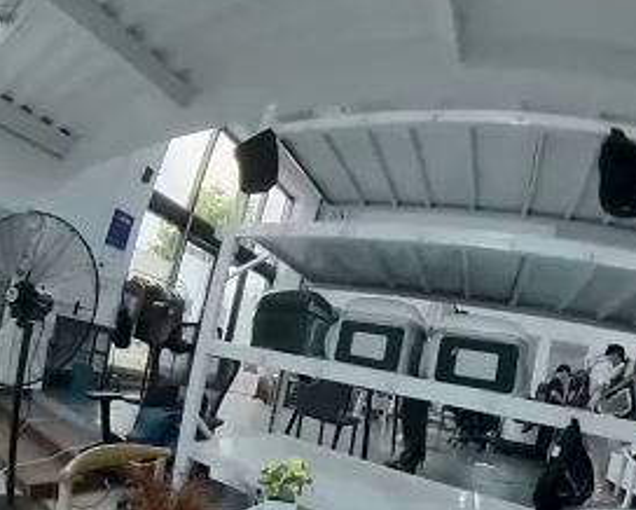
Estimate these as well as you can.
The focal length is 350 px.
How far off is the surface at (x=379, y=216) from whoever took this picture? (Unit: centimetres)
178.3

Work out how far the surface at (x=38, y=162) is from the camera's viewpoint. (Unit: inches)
132.8

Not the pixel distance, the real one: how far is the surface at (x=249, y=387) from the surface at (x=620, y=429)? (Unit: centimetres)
564.0

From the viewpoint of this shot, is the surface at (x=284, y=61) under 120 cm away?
No.

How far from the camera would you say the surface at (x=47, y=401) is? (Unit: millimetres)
2609

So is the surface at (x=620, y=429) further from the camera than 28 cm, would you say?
Yes.

